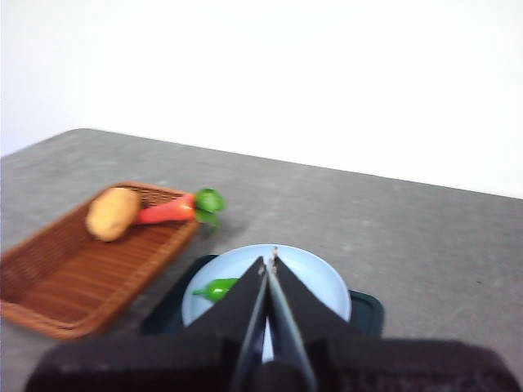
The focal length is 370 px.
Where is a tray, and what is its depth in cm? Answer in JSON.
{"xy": [68, 282], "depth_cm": 49.1}
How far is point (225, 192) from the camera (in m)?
0.725
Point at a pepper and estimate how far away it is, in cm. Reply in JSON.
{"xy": [216, 287], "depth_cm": 45.3}
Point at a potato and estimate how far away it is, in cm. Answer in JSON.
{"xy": [113, 210], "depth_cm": 53.7}
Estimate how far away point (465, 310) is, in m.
0.464
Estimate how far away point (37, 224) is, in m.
0.626
